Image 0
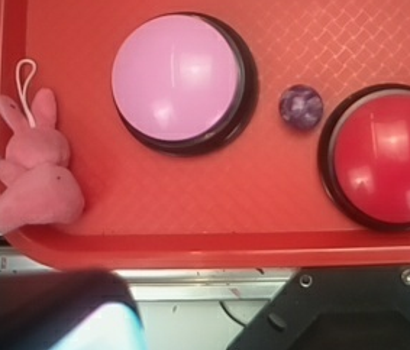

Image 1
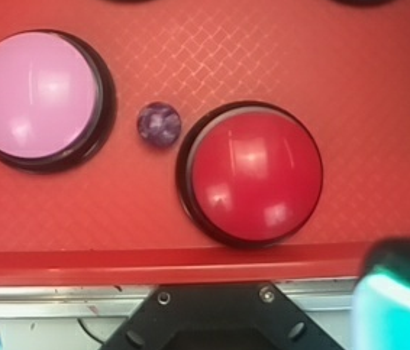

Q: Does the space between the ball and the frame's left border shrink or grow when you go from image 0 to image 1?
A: shrink
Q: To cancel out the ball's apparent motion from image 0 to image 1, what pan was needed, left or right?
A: left
